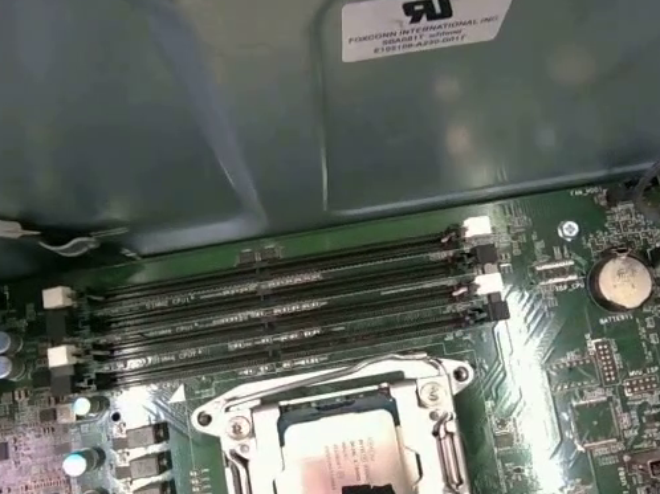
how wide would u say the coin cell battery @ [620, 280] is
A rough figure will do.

0.02 m

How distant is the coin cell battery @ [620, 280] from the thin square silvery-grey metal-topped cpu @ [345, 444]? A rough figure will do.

0.12 m

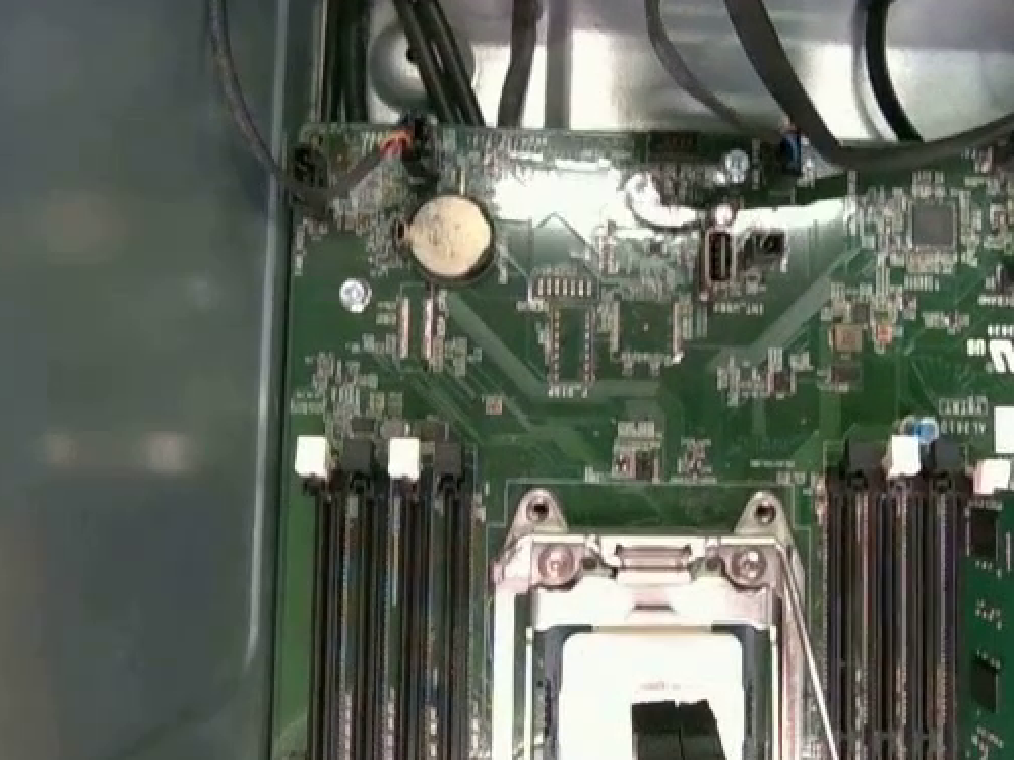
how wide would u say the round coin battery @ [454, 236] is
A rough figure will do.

0.02 m

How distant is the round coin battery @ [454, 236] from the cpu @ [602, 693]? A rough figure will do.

0.11 m

